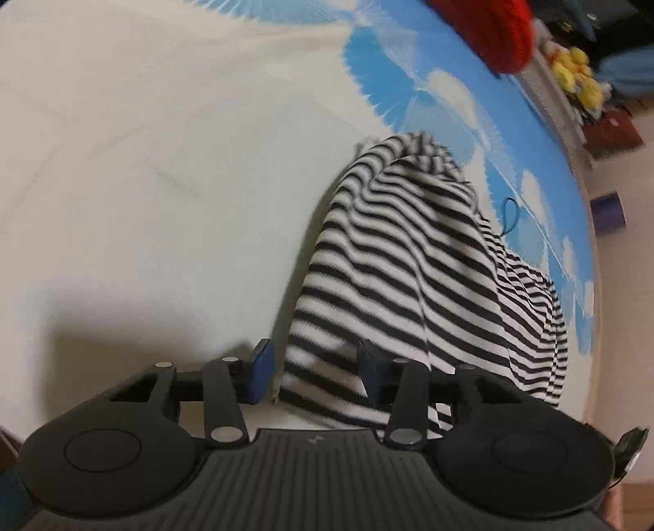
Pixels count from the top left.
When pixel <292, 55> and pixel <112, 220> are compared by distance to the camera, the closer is pixel <112, 220>.
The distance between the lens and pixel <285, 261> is 21.7 centimeters.
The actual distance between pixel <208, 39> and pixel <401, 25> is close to 38.7 centimeters.
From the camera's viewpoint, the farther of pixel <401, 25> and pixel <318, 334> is pixel <401, 25>.
